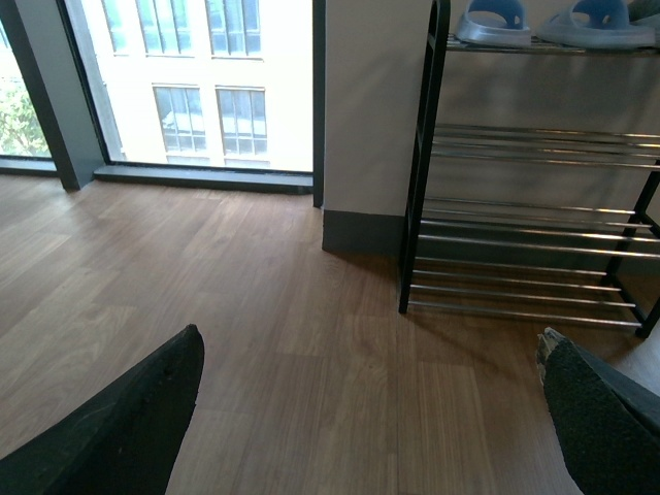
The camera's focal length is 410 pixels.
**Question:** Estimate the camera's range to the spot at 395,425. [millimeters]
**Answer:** 644 mm

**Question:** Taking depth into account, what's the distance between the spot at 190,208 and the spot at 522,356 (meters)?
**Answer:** 0.999 m

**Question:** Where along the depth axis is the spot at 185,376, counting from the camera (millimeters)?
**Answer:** 87 mm

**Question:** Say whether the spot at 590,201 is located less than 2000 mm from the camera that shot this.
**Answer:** Yes

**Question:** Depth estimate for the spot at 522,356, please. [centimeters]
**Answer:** 77.2 cm

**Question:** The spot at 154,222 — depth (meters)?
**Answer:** 1.197 m

